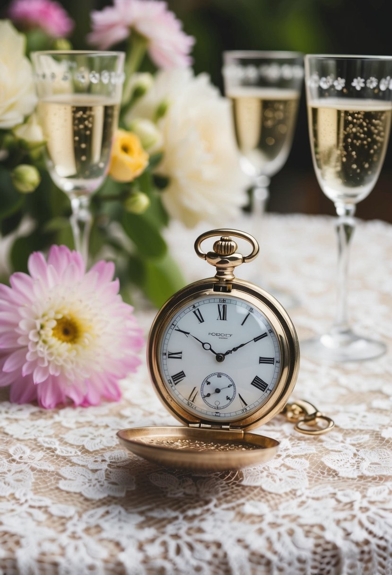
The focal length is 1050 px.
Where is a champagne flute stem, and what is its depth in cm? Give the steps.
Pixel: (343, 262)
Edge pixels: (340, 332), (344, 204)
Apparent size = √((344 − 340)² + (332 − 204)²) = 128 px
Actual size ≈ 6.1 cm
Distance from the camera = focal length × actual size / apparent size = 1050 × 6.1 / 128 = 50.0 cm
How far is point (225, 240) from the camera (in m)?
0.387
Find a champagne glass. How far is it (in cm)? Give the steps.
Pixel: (264, 119)
Edge pixels: (262, 52), (284, 306)
Apparent size = √((284 − 262)² + (306 − 52)²) = 255 px
Actual size ≈ 14.0 cm
Distance from the camera = focal length × actual size / apparent size = 1050 × 14.0 / 255 = 57.6 cm
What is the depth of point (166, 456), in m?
0.352
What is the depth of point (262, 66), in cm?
57.3
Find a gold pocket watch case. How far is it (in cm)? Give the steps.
Pixel: (219, 367)
Edge pixels: (200, 469), (243, 233)
Apparent size = √((243 − 200)² + (469 − 233)²) = 240 px
Actual size ≈ 8.9 cm
Distance from the camera = focal length × actual size / apparent size = 1050 × 8.9 / 240 = 38.9 cm
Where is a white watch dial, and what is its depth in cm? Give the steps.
Pixel: (220, 357)
Edge pixels: (200, 298), (239, 416)
Apparent size = √((239 − 200)² + (416 − 298)²) = 124 px
Actual size ≈ 4.6 cm
Distance from the camera = focal length × actual size / apparent size = 1050 × 4.6 / 124 = 39.0 cm
